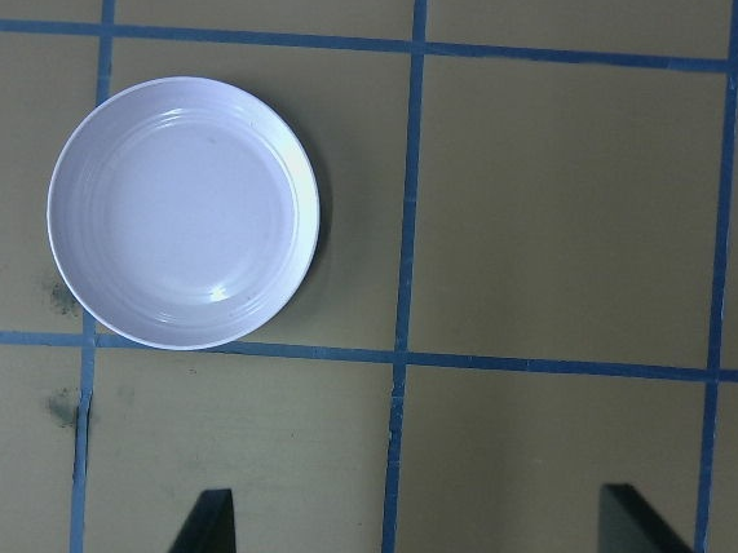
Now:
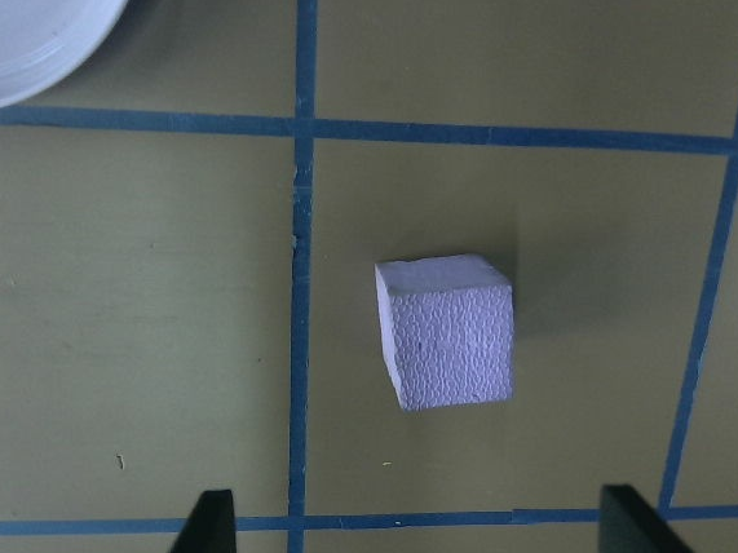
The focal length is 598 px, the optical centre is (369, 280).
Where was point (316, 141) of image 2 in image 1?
[407, 366]
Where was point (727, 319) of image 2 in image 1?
[723, 507]
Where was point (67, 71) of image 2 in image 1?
[258, 325]
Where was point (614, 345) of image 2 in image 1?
hidden
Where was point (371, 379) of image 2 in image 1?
[443, 543]
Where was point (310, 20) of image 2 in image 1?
[407, 290]
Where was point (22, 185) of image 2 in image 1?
[213, 391]
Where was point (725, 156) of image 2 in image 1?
[703, 383]
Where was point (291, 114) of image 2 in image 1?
[392, 348]
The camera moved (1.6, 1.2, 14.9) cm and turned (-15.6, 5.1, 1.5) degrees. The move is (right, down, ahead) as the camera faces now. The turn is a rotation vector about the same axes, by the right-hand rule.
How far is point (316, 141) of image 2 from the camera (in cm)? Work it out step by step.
Match in image 1: (407, 366)
Lens distortion: small
With the camera's turn undone = (407, 366) rotated by (15.6, -5.1, -1.5) degrees = (353, 202)
Parallax in y = 202 - 141 = 61 px
Pixels from centre = 202 - 280 = -78 px
Depth = (focal length * move down - pixels from centre * move ahead) / parallax = (598 * 1.2 - (-78) * 14.9) / 61 = (717.6 - (-1162.2)) / 61 = 1879.8 / 61 = 30.8 cm
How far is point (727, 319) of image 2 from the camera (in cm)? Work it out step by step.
Match in image 1: (723, 507)
Lens distortion: small
With the camera's turn undone = (723, 507) rotated by (15.6, -5.1, -1.5) degrees = (640, 321)
Parallax in x = 640 - 727 = -87 px
Pixels from centre = 640 - 369 = 271 px
Depth = (focal length * move right - pixels from centre * move ahead) / parallax = (598 * 1.6 - 271 * 14.9) / (-87) = (956.8 - 4037.9) / (-87) = -3081.1 / (-87) = 35.4 cm
